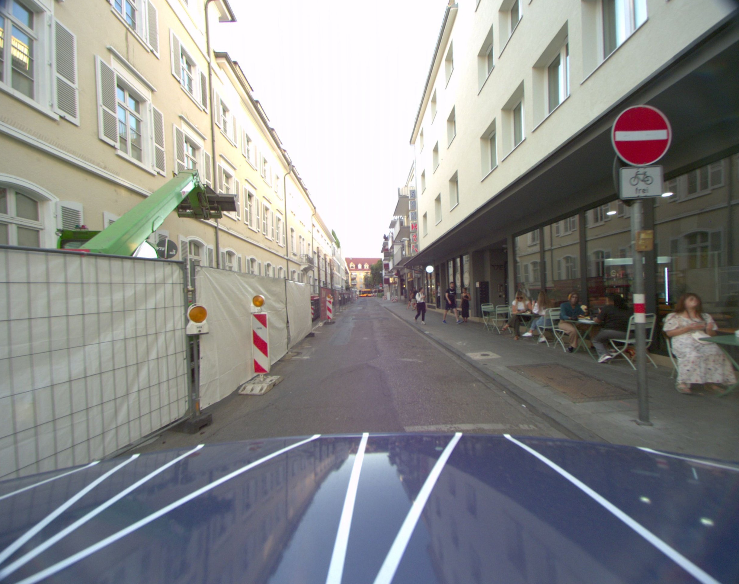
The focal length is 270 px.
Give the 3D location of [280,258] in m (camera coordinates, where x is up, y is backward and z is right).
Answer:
(2.77, -22.32, -7.28)

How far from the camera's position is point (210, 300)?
143 inches

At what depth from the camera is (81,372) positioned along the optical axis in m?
2.28

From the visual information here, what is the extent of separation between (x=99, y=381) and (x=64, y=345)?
0.43 metres

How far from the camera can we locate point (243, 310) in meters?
4.46

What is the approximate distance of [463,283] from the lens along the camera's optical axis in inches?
533

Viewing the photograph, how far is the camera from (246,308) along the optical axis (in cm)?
461

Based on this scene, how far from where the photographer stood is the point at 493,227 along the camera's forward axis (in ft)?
28.9

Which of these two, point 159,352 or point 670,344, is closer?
point 159,352

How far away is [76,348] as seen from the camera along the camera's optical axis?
2.26 metres

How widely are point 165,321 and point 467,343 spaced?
284 inches

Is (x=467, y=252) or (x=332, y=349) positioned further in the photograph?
(x=467, y=252)

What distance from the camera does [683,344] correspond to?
372 centimetres

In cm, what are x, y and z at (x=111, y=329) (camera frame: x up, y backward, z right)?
(-35, -250, -238)

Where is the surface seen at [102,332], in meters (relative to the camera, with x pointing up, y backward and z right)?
(-0.36, -2.42, -2.40)

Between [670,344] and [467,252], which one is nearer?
[670,344]

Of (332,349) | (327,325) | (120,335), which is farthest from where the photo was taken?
(327,325)

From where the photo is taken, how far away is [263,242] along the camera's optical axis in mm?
18661

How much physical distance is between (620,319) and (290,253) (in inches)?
947

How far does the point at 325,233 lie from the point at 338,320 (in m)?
35.5

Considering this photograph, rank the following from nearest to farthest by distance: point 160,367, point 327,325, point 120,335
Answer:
point 120,335, point 160,367, point 327,325

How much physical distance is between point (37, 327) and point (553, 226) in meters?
8.88

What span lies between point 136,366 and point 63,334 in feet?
2.21
